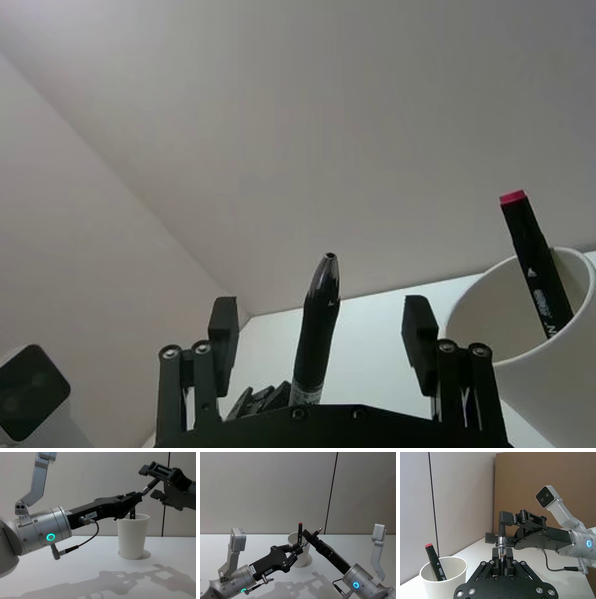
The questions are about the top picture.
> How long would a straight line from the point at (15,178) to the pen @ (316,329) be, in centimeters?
88.2cm
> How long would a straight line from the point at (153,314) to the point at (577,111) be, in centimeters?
82.4cm
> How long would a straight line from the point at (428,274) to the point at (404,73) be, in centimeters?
27.4cm
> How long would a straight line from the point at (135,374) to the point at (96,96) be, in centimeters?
52.9cm
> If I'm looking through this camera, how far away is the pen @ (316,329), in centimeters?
15.2cm
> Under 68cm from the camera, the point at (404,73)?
yes
